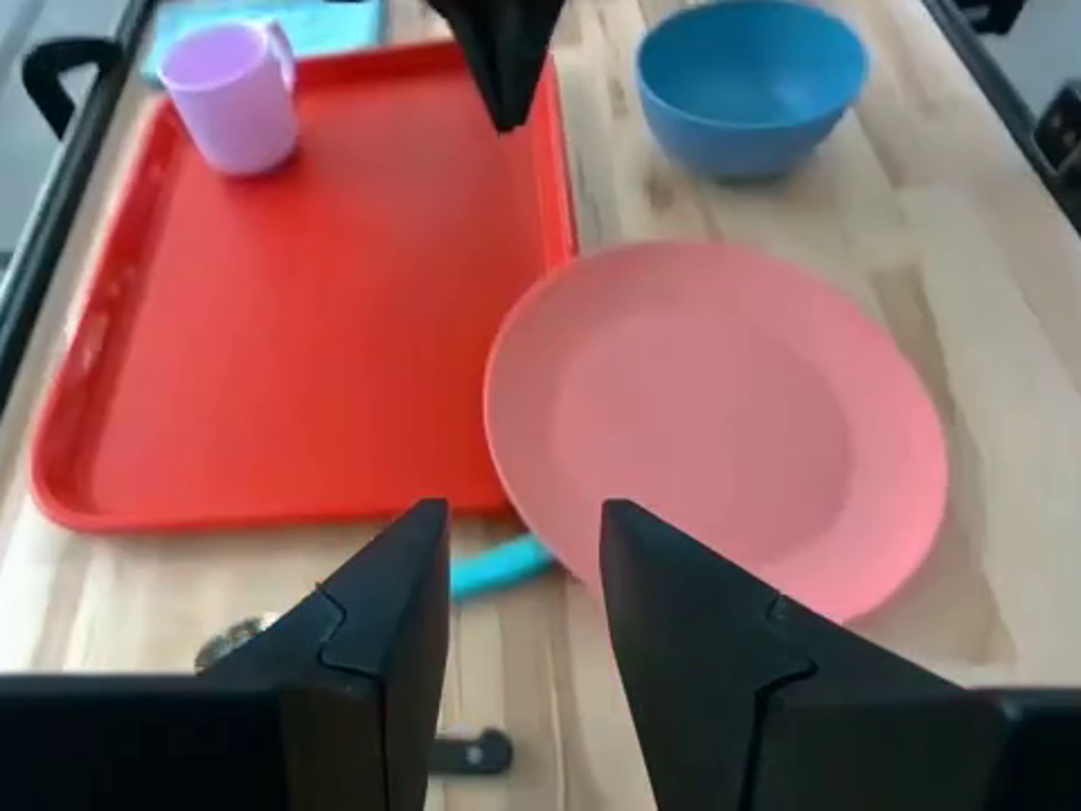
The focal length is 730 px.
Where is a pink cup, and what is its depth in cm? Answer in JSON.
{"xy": [226, 70], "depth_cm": 56.2}
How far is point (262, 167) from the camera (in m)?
0.59
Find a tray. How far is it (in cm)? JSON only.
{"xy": [266, 397], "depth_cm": 47.4}
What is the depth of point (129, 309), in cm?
53.5
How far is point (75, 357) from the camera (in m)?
0.50
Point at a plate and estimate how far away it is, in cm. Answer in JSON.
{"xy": [701, 390], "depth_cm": 43.8}
